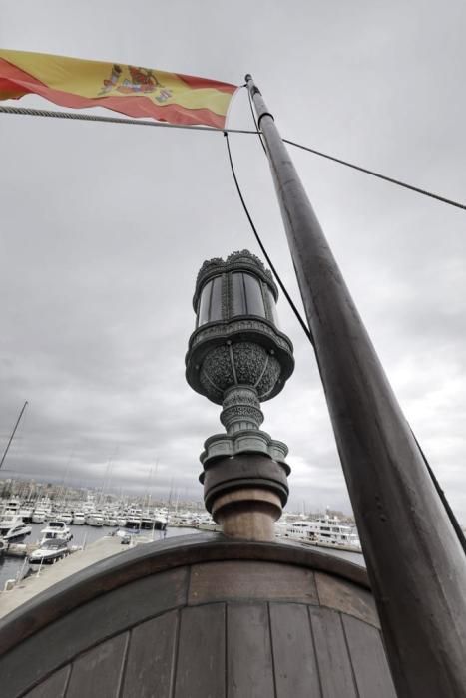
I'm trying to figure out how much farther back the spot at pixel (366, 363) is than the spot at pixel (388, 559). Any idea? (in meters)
0.22 m.

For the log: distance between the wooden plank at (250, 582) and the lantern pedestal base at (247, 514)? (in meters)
0.37 m.

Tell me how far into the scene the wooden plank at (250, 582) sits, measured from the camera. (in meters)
1.46 m.

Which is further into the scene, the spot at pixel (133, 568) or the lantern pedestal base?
The lantern pedestal base.

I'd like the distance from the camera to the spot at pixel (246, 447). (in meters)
1.89 m.

